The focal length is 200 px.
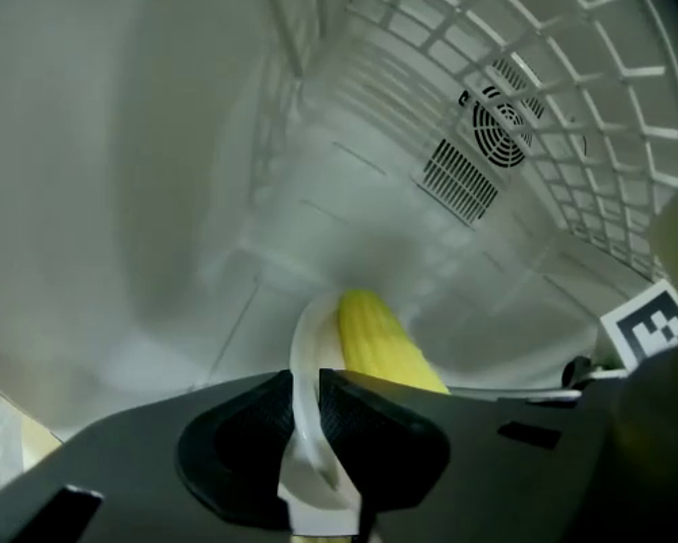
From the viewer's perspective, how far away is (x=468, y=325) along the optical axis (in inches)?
10.56

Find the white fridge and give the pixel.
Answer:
(142,199)

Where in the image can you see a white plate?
[306,335]

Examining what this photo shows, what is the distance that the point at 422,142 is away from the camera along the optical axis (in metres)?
0.17

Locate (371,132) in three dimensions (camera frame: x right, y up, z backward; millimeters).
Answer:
(32, 124, -165)

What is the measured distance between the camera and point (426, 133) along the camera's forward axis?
0.547ft

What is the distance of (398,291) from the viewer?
243 mm

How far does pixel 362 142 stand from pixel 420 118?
0.06m

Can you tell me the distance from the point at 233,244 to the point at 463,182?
24.1 cm

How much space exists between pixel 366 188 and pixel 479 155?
0.400 feet

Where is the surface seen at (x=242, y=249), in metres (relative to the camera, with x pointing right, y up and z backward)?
(-0.098, 0.023, -0.194)

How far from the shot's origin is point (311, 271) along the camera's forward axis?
0.22 m

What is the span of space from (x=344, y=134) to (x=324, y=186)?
0.05 m

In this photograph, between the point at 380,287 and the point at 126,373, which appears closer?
the point at 126,373

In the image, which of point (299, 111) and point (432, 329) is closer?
point (299, 111)

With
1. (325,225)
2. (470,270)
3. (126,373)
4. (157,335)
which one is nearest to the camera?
(126,373)

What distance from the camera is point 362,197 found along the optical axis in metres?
0.19

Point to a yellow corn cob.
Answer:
(383, 345)

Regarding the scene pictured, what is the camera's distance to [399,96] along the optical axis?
15.0 centimetres

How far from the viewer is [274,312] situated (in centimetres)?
16.0
